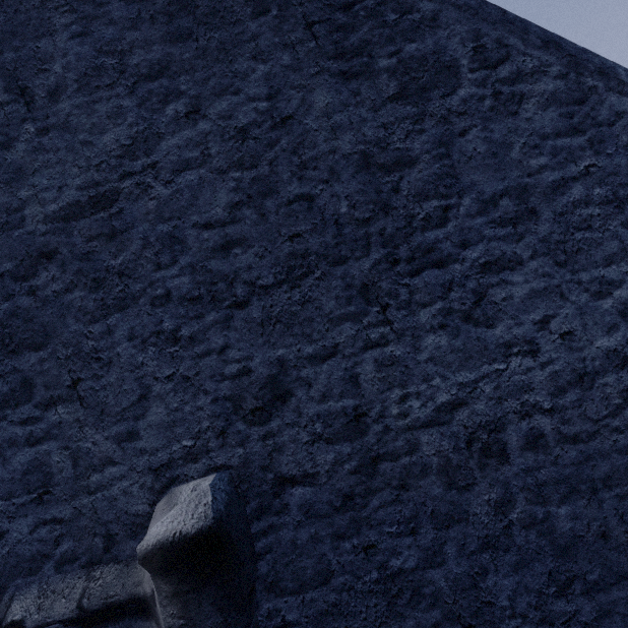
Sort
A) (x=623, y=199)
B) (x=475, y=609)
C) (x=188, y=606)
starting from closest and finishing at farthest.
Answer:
(x=188, y=606) → (x=475, y=609) → (x=623, y=199)

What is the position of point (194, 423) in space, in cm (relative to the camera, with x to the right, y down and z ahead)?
(-71, 64, 192)

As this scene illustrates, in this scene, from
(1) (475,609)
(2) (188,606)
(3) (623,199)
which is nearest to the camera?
(2) (188,606)

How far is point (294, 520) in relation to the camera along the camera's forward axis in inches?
75.1

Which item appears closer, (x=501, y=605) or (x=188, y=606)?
(x=188, y=606)

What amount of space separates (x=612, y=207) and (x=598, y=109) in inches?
25.4

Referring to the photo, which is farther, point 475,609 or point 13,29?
point 13,29

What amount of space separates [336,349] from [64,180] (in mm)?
2003

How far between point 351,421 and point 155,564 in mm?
1156

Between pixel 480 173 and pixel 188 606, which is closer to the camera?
pixel 188 606

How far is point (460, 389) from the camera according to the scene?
1.95 m

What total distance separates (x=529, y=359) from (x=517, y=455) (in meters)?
0.57

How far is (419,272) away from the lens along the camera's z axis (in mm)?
1989

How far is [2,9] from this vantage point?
2099mm

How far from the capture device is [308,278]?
78.1 inches

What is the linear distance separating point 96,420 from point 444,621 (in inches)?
91.3

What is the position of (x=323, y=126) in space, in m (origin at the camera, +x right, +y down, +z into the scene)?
(0.06, -1.19, 2.05)

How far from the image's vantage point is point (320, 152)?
2.04 m

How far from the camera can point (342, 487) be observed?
1.92 metres

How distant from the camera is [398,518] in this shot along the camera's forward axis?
191 centimetres

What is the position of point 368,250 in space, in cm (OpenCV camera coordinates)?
(33, -39, 200)

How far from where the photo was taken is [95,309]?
1.97 m

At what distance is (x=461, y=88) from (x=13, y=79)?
2886mm
